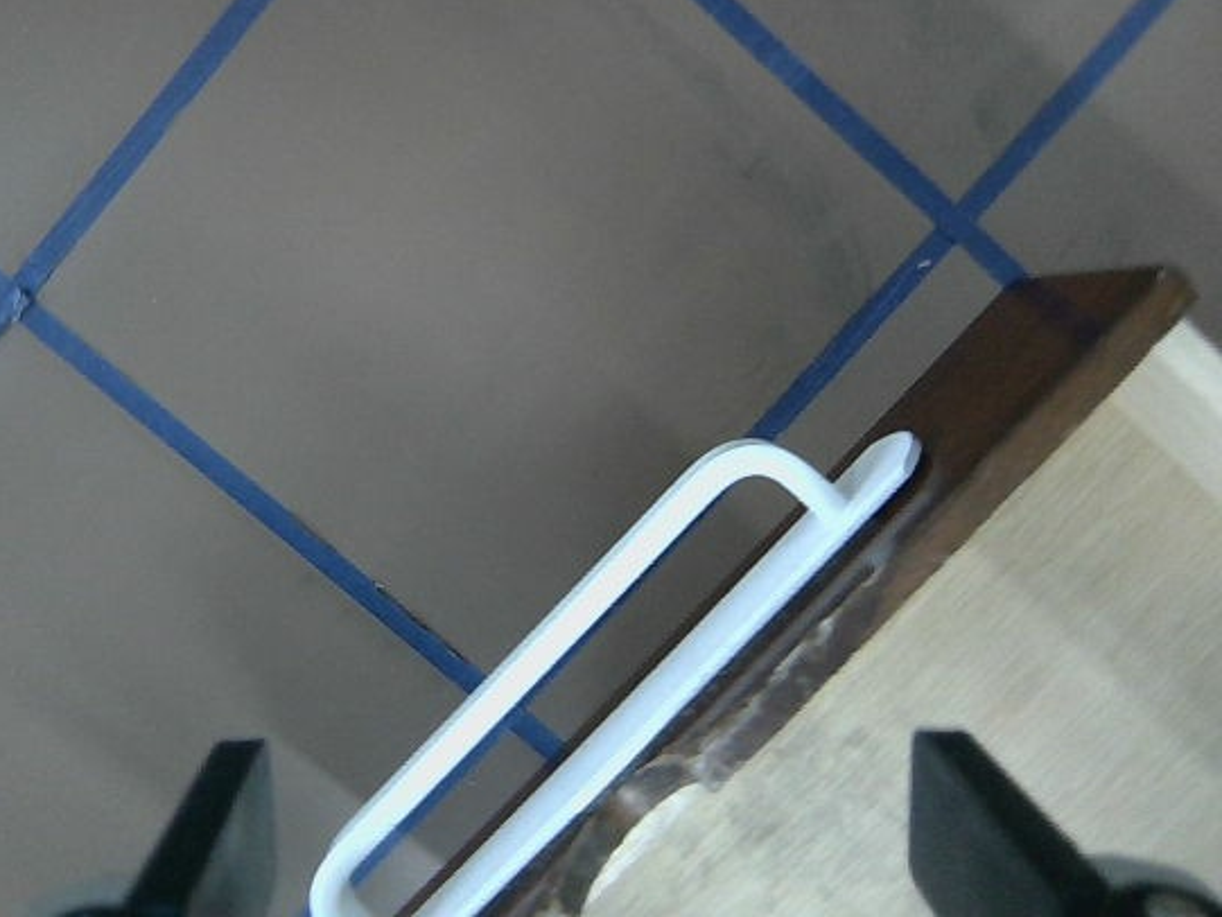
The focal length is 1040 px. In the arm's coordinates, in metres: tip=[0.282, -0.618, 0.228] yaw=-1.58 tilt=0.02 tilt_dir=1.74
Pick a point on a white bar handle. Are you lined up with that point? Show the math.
White bar handle: at (843, 504)
Where the gripper would land: (547, 472)
Gap right in the picture ≈ 0.066 m
Gap up in the picture ≈ 0.021 m, after correcting for the viewing angle (in raw pixels, the point is below the landing spot)
Picture right, in the arm's axes = (cos(yaw), sin(yaw)) = (cos(-1.58), sin(-1.58)) = (-0.009, -1.000)
Picture up, in the arm's axes = (-sin(yaw), cos(yaw)) = (1.000, -0.009)
Move = gap right * picture right + gap up * picture up = 0.066 * (-0.009, -1.000) + 0.021 * (1.000, -0.009) = (0.020, -0.066) m
New position = tip + move = (0.282, -0.618) + (0.020, -0.066) = (0.302, -0.684) m
Length of the move = sqrt(0.020^2 + (-0.066)^2) = 0.069 m
Lined up (within 0.02 m)? 0.069 >= 0.02, so no
